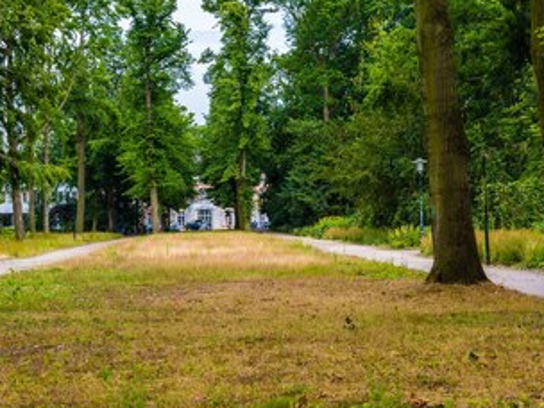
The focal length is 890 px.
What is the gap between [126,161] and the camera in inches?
2719

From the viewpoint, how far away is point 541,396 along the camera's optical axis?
22.2 feet

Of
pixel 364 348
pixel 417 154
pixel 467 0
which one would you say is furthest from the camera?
pixel 417 154

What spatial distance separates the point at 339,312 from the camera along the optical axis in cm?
1265

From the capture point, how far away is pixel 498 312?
1225 cm

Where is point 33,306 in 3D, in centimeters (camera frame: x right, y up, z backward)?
(-385, -166, -1415)

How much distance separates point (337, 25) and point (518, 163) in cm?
2890

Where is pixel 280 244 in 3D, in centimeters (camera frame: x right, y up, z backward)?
(35, -185, -4134)

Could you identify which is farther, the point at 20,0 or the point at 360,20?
the point at 360,20

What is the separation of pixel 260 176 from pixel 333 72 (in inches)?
487

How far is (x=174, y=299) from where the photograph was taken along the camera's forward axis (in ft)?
49.5

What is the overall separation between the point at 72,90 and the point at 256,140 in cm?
2084

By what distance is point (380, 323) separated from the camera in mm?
11221

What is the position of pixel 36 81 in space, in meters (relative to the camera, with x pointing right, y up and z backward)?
(-12.38, 6.45, -45.85)

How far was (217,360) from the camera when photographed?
8.38 metres

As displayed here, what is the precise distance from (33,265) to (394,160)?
63.2ft

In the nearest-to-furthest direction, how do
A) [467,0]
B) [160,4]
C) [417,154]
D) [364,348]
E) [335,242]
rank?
[364,348] < [467,0] < [417,154] < [335,242] < [160,4]

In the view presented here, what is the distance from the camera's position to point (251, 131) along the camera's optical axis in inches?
2807

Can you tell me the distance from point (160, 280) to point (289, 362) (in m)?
11.8

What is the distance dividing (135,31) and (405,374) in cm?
6293

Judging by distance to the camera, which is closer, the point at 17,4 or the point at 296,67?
the point at 17,4

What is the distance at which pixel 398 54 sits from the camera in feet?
80.6

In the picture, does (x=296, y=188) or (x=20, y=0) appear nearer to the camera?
(x=20, y=0)
